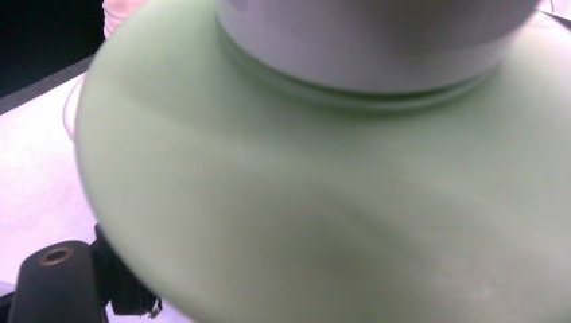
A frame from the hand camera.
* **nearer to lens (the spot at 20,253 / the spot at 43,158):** the spot at 20,253
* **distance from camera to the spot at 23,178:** 302 mm
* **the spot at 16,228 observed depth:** 273 mm
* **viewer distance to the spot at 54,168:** 312 mm
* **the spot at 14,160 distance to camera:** 314 mm
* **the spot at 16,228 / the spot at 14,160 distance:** 86 mm
